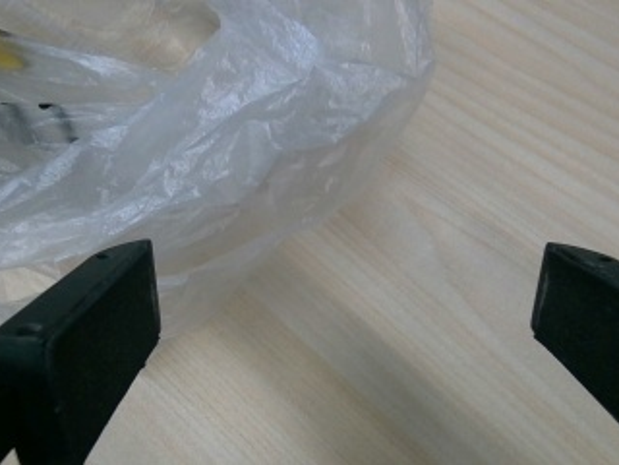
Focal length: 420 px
Query: Give the pixel coordinates of the bag.
Result: x=190, y=124
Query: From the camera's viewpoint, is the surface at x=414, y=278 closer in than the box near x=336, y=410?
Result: not visible
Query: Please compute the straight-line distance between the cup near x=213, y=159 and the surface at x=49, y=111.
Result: not found
